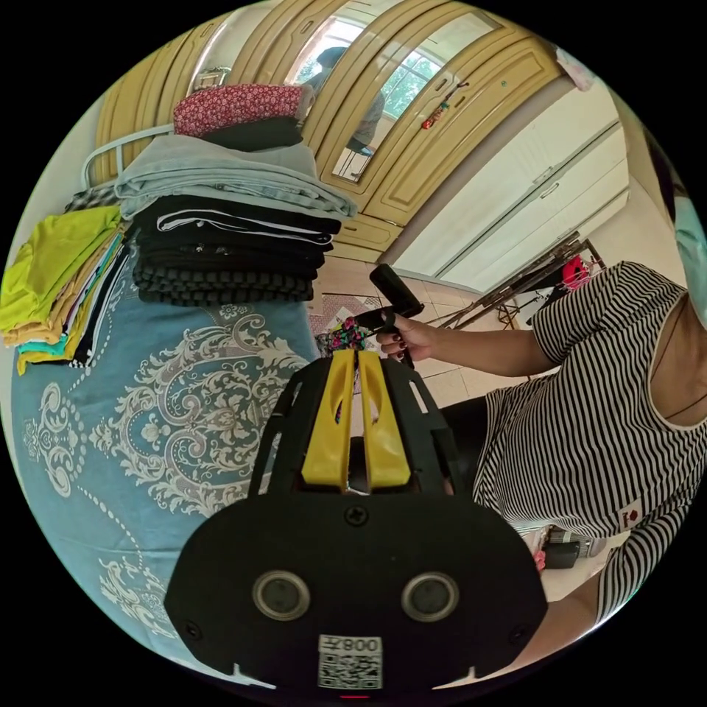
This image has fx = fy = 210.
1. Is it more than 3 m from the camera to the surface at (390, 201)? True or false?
false
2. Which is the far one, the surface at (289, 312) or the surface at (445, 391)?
the surface at (445, 391)
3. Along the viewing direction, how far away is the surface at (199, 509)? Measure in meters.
about 0.33 m
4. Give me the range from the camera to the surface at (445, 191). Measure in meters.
about 1.33 m
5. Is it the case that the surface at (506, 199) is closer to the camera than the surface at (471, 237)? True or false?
true
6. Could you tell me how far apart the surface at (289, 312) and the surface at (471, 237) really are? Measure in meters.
about 2.30 m
